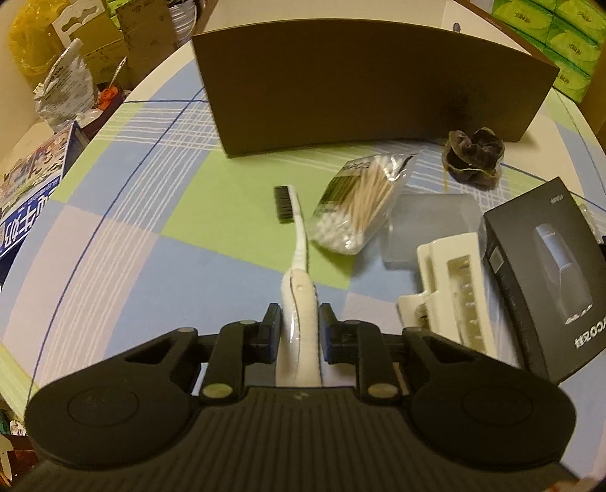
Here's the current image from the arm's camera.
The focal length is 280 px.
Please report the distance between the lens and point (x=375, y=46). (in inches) That's 6.2 inches.
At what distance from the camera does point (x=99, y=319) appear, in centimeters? The camera is 16.7 centimeters from point (x=99, y=319).
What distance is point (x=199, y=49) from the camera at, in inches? 5.7 inches from the camera.
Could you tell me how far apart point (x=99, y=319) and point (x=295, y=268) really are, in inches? It comes to 6.0 inches.
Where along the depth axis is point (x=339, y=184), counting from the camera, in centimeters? The depth is 17.8 centimeters.
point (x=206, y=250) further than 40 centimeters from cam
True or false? False
